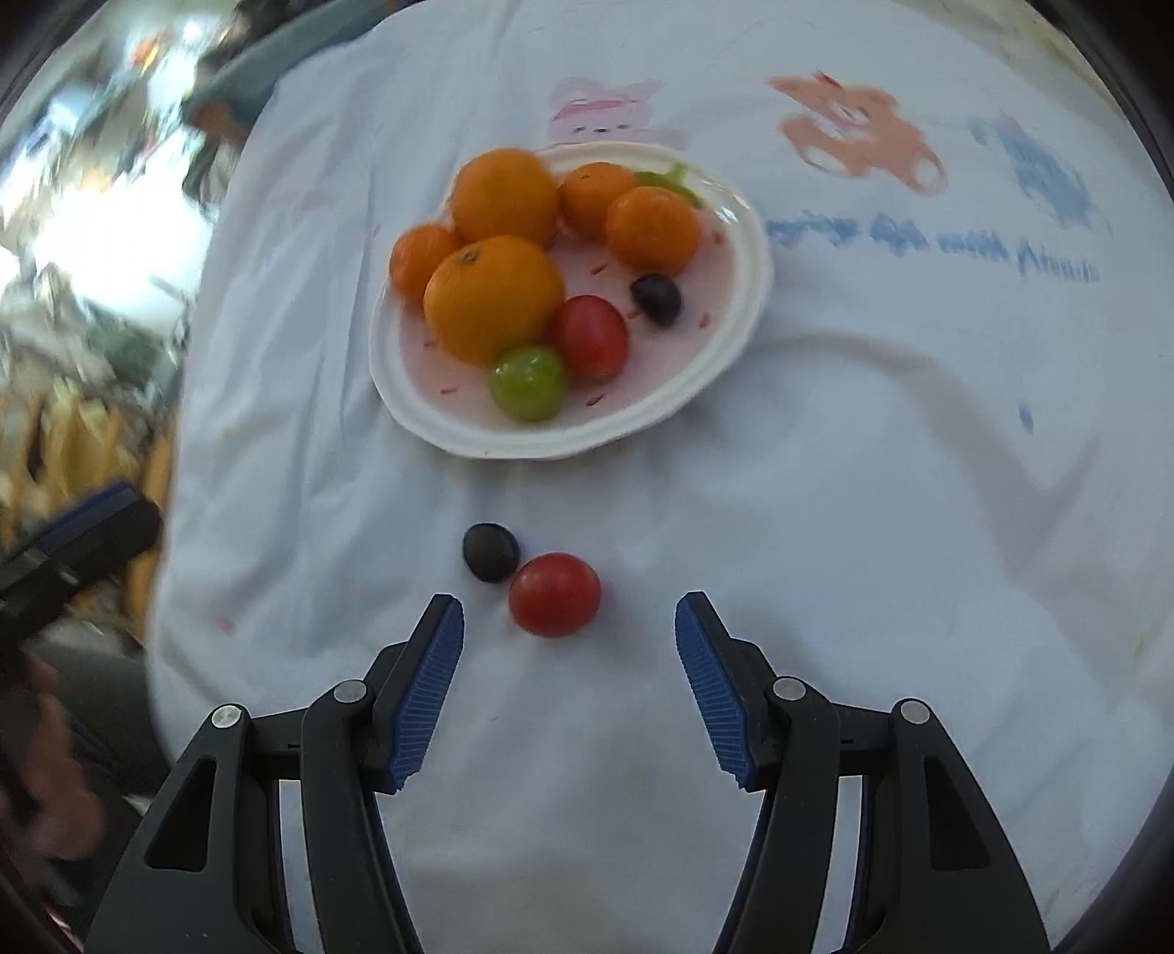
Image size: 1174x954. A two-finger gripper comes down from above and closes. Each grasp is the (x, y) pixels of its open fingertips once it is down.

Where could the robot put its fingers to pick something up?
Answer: [[545, 666], [572, 528]]

